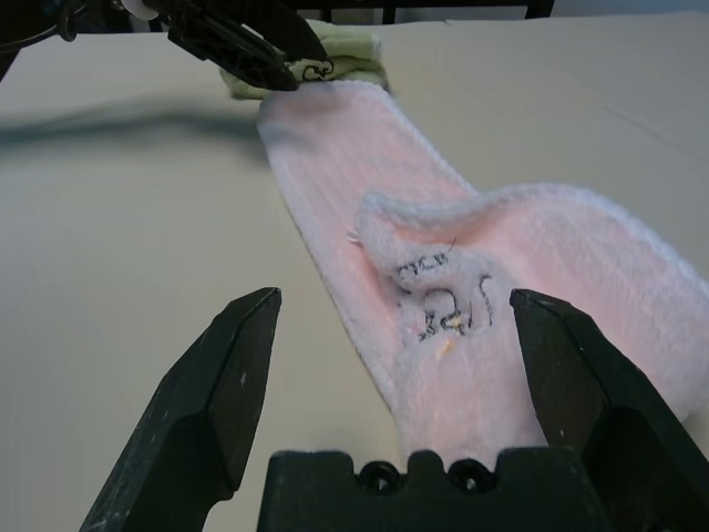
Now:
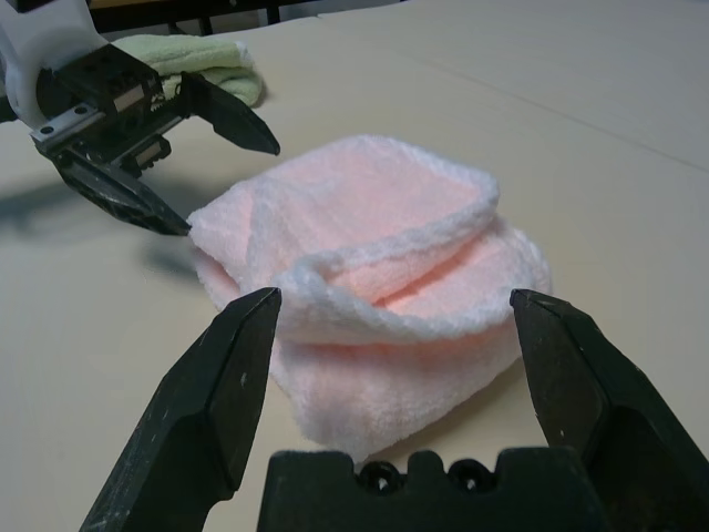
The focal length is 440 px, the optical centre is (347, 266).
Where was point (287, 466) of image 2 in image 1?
on the gripper
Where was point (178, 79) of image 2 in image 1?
[309, 62]
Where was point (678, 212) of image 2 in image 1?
out of view
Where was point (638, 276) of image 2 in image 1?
out of view
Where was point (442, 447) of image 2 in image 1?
hidden
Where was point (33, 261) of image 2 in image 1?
[150, 212]
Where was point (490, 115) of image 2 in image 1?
[628, 151]
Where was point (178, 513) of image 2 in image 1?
on the gripper
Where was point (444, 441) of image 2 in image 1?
hidden
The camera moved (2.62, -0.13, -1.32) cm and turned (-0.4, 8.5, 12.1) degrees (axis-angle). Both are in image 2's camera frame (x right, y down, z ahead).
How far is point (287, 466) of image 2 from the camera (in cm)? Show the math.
In image 1: it moves with the camera, so can't triangulate
Depth by eye: about 6.4 cm
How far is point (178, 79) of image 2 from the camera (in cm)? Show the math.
In image 1: (309, 62)
Lens distortion: small
With the camera's turn undone = (309, 62) rotated by (0.4, -8.5, -12.1) degrees = (198, 72)
Parallax in x = 198 - 178 = 20 px
Pixels from centre = 198 - 347 = -149 px
Depth = (focal length * move right - pixels from centre * move ahead) / parallax = (440 * 2.62 - (-149) * (-1.32)) / 20 = (1152.8 - 196.68) / 20 = 956.12 / 20 = 47.8 cm
